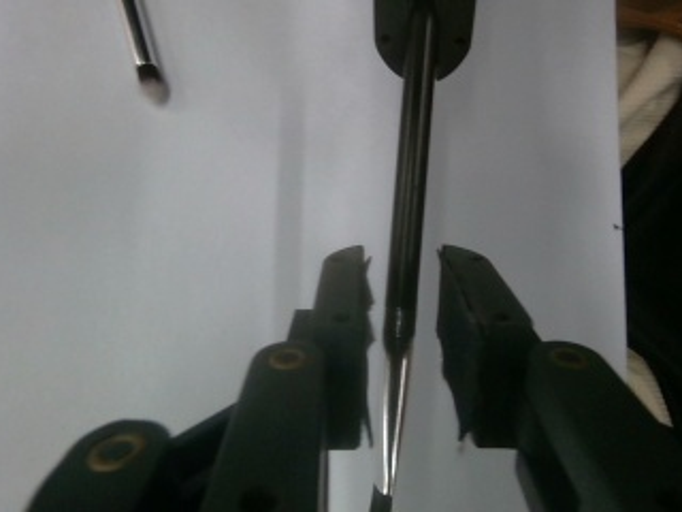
What's the distance from my viewpoint to the thin dark rod @ <408, 214>?
(a) 30 millimetres
(b) 53 millimetres
(c) 92 millimetres
(d) 17 millimetres
-> c
Need to know the nearer one: the point at <416, 126> or the point at <186, 158>.
(a) the point at <416, 126>
(b) the point at <186, 158>
-> a
If I'm looking through this camera, how far away is the point at <359, 137>?
(a) 170 millimetres
(b) 92 millimetres
-> a
When you look at this picture and think about how far things are from the camera, which would you say is nearer, the point at <576, 41> or the point at <56, 429>?
(a) the point at <56, 429>
(b) the point at <576, 41>
-> a
What's the range from the camera to the point at <297, 267>?
(a) 252 millimetres
(b) 160 millimetres
-> b
Checking: how far is the point at <356, 88> from my camera right now?
(a) 351 millimetres
(b) 173 millimetres
-> b
I'm wondering how far the point at <186, 158> is from the thin dark rod @ <408, 214>.
(a) 105 millimetres
(b) 59 millimetres
(c) 32 millimetres
-> a
